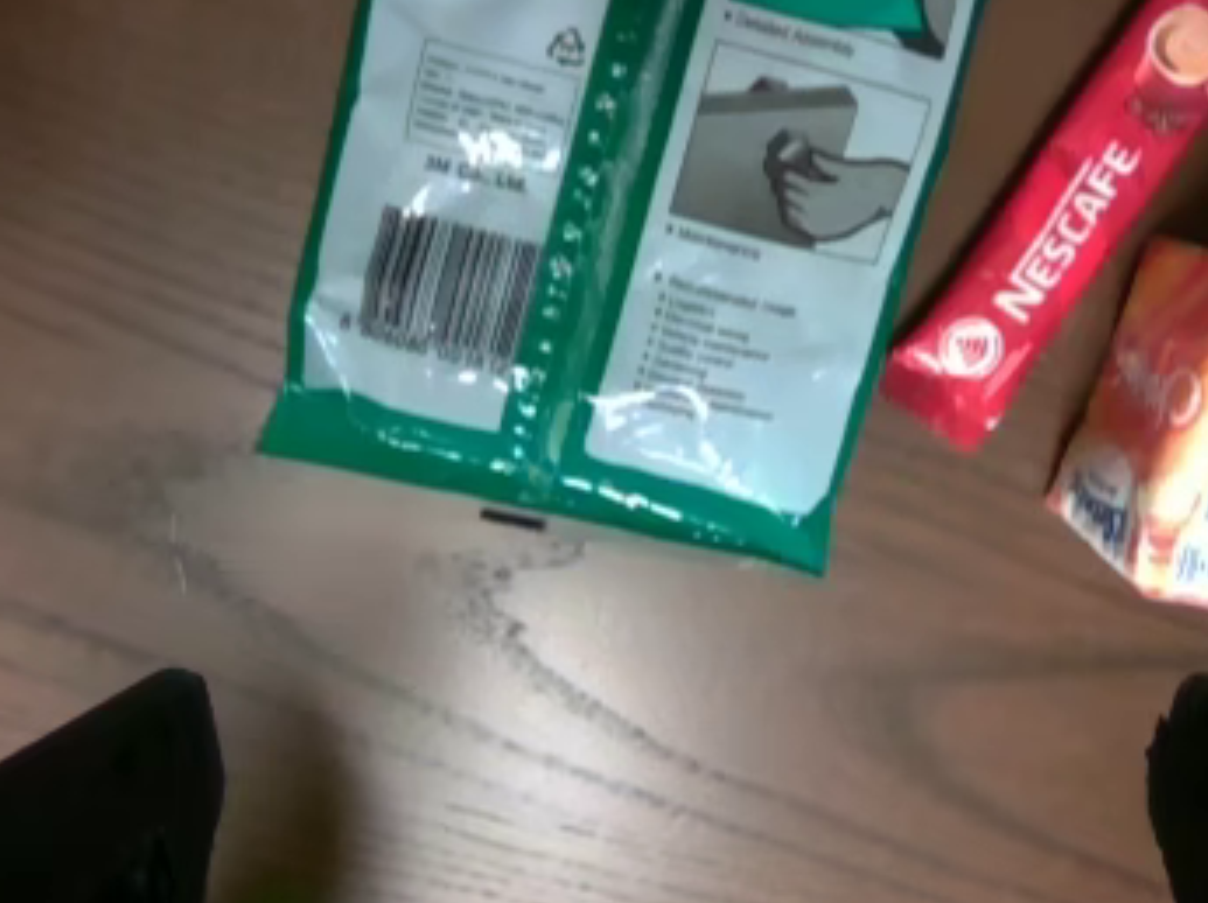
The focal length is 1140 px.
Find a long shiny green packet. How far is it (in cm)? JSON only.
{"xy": [639, 89], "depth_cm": 24.6}
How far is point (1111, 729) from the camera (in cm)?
30.9
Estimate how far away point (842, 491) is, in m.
0.288
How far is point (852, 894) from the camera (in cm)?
31.7
